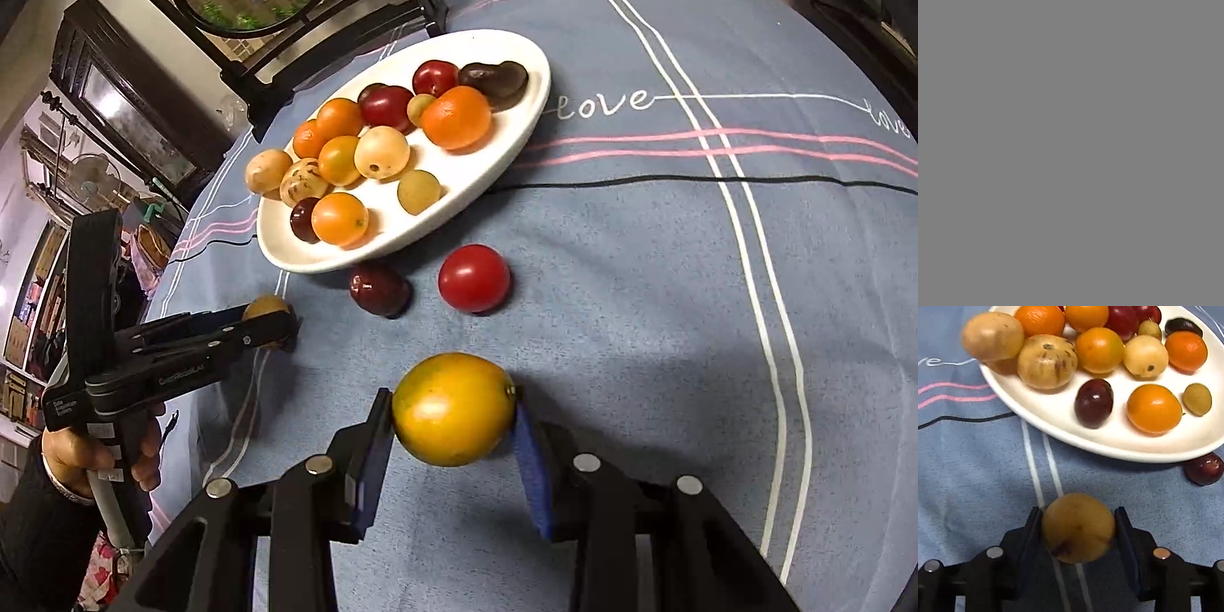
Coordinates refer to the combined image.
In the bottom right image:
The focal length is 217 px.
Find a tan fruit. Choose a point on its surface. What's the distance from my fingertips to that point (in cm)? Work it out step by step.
Where the fingertips would meet: pixel (1076, 512), depth ≈ 13.1 cm
Tan fruit: pixel (1078, 527), depth ≈ 10.1 cm
Forward = object depth - fingertip depth = 10.1 - 13.1 = -3.0 cm
Right of the fingertips ≈ 0.1 cm
Down from the fingertips ≈ -0.1 cm
Straight-line distance = sqrt(forward^2 + right^2 + down^2) = sqrt((-3.0)^2 + 0.1^2 + (-0.1)^2) = 3.0 cm
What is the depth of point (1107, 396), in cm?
13.2
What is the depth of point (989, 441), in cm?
14.4
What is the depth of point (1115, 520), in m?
0.11
